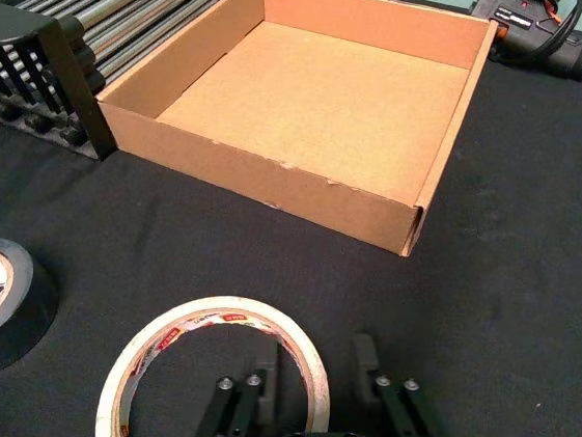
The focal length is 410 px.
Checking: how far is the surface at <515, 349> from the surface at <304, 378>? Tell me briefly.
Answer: About 3.8 inches, straight-line.
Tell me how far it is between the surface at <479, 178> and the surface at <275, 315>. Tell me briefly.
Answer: approx 6.0 inches
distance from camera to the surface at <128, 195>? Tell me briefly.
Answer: I'd estimate 9.7 inches.
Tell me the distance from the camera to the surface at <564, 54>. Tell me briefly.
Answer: About 11.8 inches from the camera.
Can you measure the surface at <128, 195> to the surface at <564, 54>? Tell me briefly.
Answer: ~12.8 inches
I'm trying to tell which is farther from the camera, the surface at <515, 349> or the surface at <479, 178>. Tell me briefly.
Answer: The surface at <479, 178>, it's more distant.
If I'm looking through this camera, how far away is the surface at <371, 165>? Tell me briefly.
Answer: Estimated at 10.0 inches.
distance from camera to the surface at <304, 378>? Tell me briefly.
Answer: Looks like 6.8 inches.
